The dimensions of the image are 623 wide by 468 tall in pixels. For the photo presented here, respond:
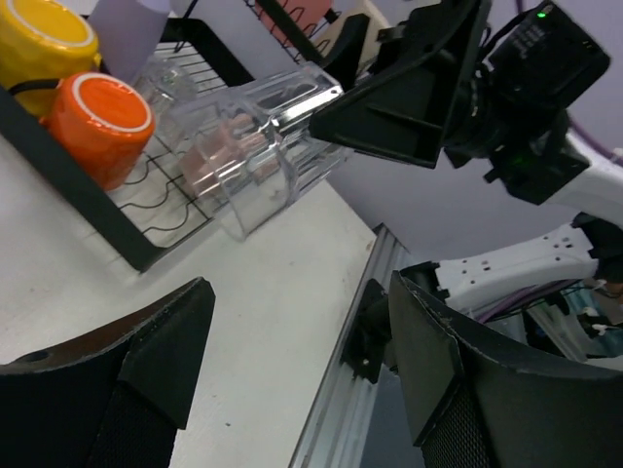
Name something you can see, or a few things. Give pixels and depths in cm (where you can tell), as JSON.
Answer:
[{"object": "glass", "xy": [253, 166]}, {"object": "orange mug", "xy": [97, 127], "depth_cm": 33.1}]

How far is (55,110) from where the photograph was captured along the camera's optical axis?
0.335 m

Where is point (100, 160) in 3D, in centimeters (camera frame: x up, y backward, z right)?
(7.2, -35.6, -20.5)

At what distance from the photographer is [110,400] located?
79 mm

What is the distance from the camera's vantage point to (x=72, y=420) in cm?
6.7

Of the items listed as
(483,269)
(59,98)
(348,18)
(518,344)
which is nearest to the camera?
(518,344)

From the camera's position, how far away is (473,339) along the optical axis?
0.082m

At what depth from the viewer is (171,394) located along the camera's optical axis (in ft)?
0.360

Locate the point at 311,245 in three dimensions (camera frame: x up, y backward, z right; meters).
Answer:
(-0.014, -0.655, -0.009)

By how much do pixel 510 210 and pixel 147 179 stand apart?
2.229ft

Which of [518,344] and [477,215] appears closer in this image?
[518,344]

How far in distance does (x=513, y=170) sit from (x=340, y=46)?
0.177 metres

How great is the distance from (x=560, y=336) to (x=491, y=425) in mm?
1562

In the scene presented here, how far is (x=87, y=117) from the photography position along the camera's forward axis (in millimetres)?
328

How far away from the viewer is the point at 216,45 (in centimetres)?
66.5

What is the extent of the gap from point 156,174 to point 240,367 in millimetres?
261

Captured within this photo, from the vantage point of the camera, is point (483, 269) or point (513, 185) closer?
point (513, 185)

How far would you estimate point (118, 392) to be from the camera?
0.082m
